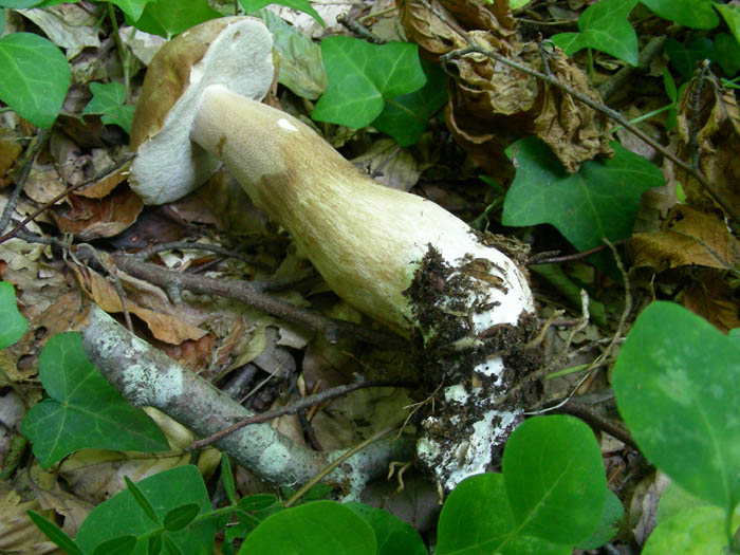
> Guess how far the mushroom at (343, 229) is from the lens.
Options: 230 mm | 478 mm
230 mm
> Give the depth of the thin branch at (293, 409) relative to the camera.
Options: 358 mm | 222 mm | 138 mm
222 mm
> From the camera, how far is point (414, 294)?
Options: 101 mm | 219 mm
219 mm
> From where the camera sits, does the dry brown leaf at (152, 316) lie nearer than the lichen-covered branch at (219, 410)?
Options: Yes | No
No
> depth from camera for the brown mushroom cap at (182, 94)
Options: 241 mm | 111 mm
241 mm
> Find the real distance, not the image one, between the brown mushroom cap at (182, 94) and the mushroom at (343, 229).
Options: 147 mm | 74 mm | 38 mm
74 mm
> Tell me the distance from the viewpoint to point (588, 283).
Options: 90 mm | 155 mm | 265 mm
265 mm
